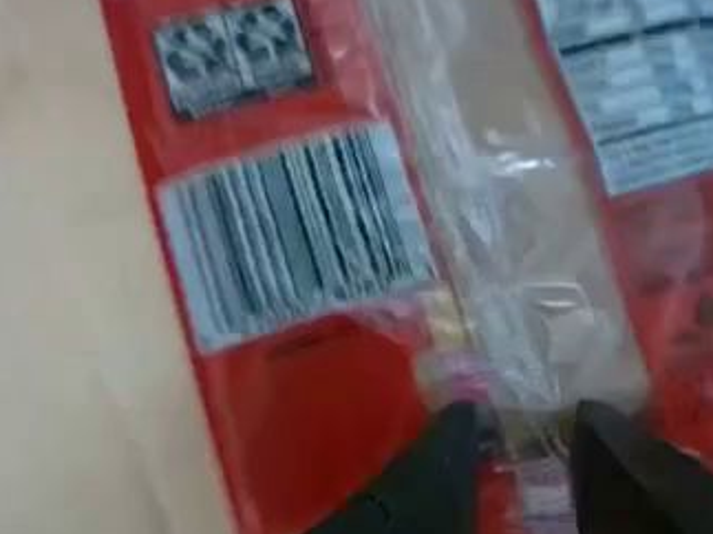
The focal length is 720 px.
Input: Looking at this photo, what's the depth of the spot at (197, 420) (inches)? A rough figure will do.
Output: 5 inches
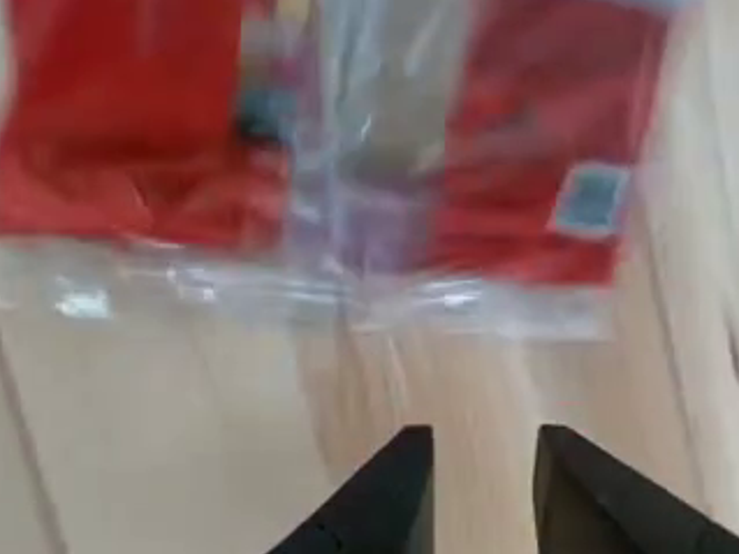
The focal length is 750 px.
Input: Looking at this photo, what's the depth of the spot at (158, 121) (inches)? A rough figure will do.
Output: 5 inches
